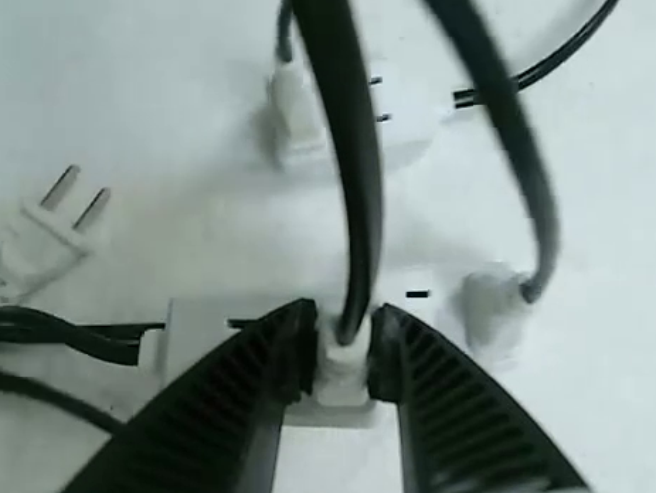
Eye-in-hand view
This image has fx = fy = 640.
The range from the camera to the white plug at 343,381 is 0.127m.
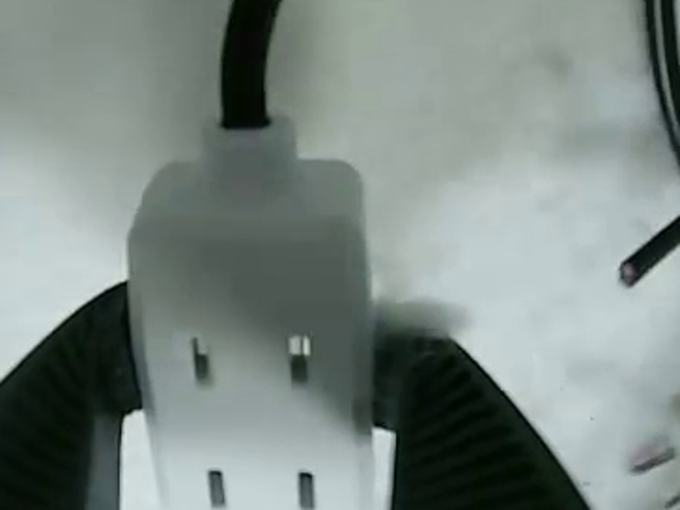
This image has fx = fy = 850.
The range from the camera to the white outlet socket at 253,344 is 0.109m.
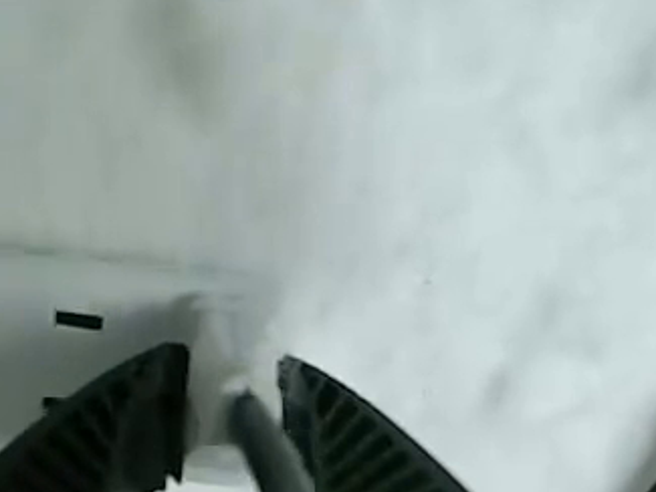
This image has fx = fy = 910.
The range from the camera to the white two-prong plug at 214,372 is 0.128m.
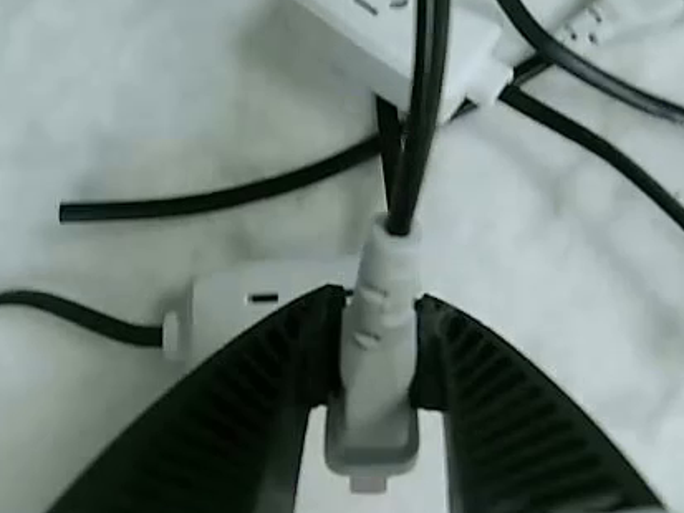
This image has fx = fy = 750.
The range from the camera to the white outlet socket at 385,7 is 0.179m.
